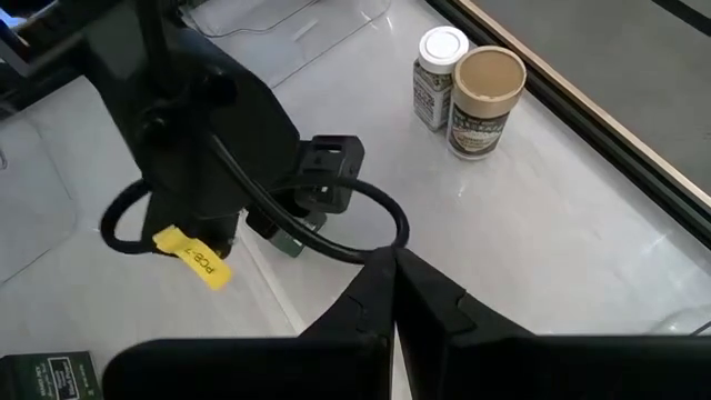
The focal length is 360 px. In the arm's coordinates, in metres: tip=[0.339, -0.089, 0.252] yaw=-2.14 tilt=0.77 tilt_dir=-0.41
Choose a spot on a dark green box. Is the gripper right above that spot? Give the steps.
Dark green box: pixel (40, 377)
Where the gripper would land: (410, 323)
Error right in the picture ≈ -0.316 m
Error up in the picture ≈ -0.048 m
Picture right, in the arm's axes = (cos(yaw), sin(yaw)) = (cos(-2.14), sin(-2.14)) = (-0.539, -0.842)
Picture up, in the arm's axes = (-sin(yaw), cos(yaw)) = (0.842, -0.539)
Move = error right · picture right + error up · picture up = -0.316 · (-0.539, -0.842) + (-0.048) · (0.842, -0.539) = (0.130, 0.292) m
Goal = tip + move = (0.339, -0.089) + (0.130, 0.292) = (0.469, 0.203) m
Distance to move = √(0.130² + 0.292²) = 0.320 m
Lined up (within 0.02 m)? 0.320 ≥ 0.02, so no
